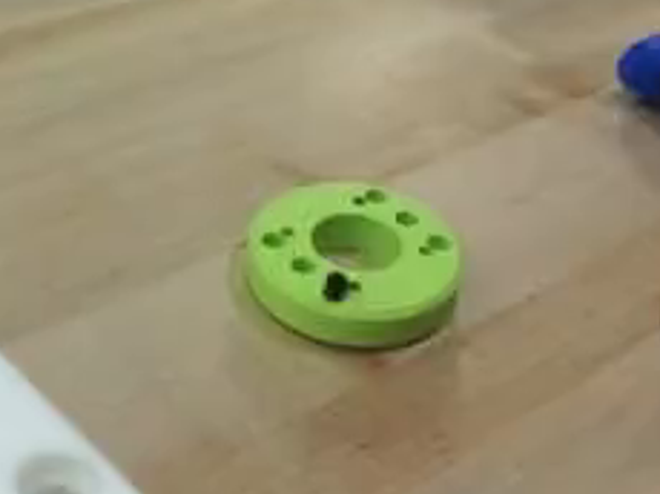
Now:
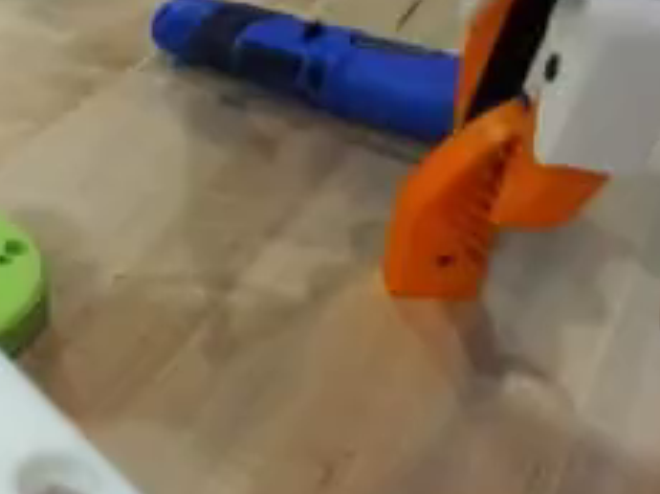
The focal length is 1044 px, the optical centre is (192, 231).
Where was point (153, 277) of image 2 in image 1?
[567, 305]
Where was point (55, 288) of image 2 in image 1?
[465, 289]
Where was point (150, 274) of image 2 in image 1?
[564, 301]
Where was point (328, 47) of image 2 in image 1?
out of view
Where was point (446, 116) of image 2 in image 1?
out of view
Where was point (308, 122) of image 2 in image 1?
out of view
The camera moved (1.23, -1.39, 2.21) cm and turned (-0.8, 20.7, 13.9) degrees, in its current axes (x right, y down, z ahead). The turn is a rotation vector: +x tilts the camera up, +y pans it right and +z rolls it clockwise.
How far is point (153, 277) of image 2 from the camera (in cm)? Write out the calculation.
In image 1: (567, 305)
Lens distortion: small
Corrected for the turn = (567, 305) rotated by (0.8, -20.7, -13.9) degrees = (183, 244)
Disparity in y = 244 − 277 = -33 px
Pixels from centre = 244 − 231 = 13 px
Depth = (focal length × move down − pixels from centre × move ahead) ÷ disparity = (1044 × (-1.39) − 13 × 2.21) ÷ (-33) = (-1451.16 − 28.73) ÷ (-33) = -1479.89 ÷ (-33) = 44.8 cm
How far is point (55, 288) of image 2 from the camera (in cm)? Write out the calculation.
In image 1: (465, 289)
Lens distortion: small
Corrected for the turn = (465, 289) rotated by (0.8, -20.7, -13.9) degrees = (89, 253)
Disparity in y = 253 − 288 = -35 px
Pixels from centre = 253 − 231 = 22 px
Depth = (focal length × move down − pixels from centre × move ahead) ÷ disparity = (1044 × (-1.39) − 22 × 2.21) ÷ (-35) = (-1451.16 − 48.62) ÷ (-35) = -1499.78 ÷ (-35) = 42.9 cm
